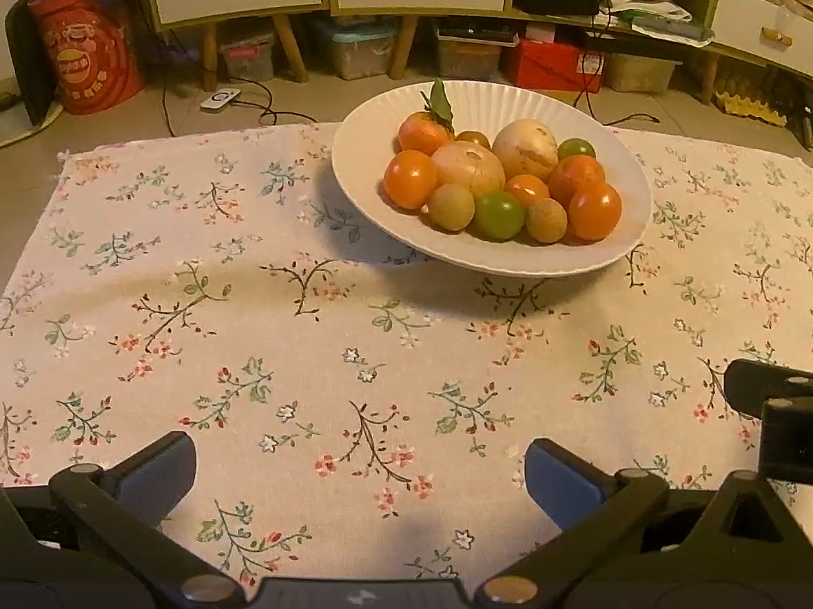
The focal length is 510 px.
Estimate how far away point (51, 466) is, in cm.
22.4
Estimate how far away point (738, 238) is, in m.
0.31
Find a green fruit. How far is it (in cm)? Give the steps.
Pixel: (500, 215)
Endpoints: (498, 240), (501, 191)
Apparent span = √((501 − 498)² + (240 − 191)²) = 49 px
Actual span ≈ 2.9 cm
Distance from the camera = focal length × actual span / apparent span = 510 × 2.9 / 49 = 30.2 cm
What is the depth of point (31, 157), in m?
1.03
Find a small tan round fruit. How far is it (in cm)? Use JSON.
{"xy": [546, 218], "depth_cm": 27.4}
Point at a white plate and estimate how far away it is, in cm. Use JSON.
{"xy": [362, 150], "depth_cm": 32.7}
